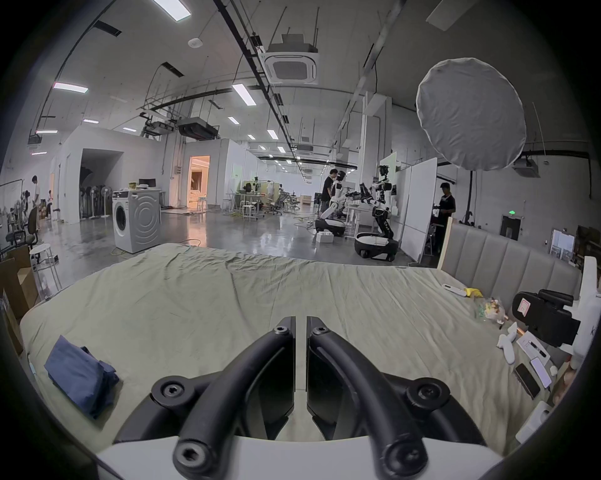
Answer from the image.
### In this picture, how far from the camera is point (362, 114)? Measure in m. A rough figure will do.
Maybe 5.48 meters.

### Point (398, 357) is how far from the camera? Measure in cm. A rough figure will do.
36 centimeters.

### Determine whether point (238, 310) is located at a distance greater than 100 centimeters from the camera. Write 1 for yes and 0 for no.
0

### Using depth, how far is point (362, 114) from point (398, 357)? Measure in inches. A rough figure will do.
Estimated: 297 inches.

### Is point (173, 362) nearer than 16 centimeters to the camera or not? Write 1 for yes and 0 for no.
0

